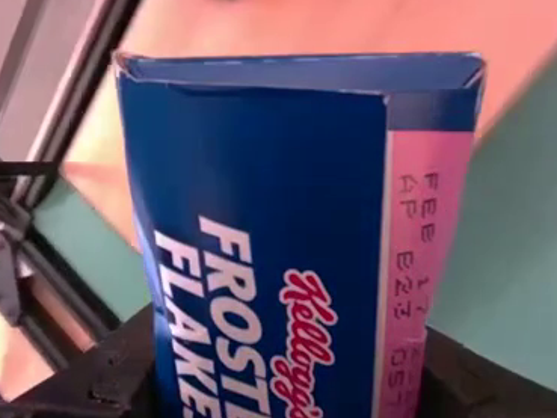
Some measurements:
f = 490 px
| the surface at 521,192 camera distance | 25.6 cm. |
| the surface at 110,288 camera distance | 34.2 cm. |
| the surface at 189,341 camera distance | 6.0 cm. |
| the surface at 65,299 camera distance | 35.3 cm. |
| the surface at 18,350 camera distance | 38.0 cm. |
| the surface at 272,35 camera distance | 25.4 cm. |
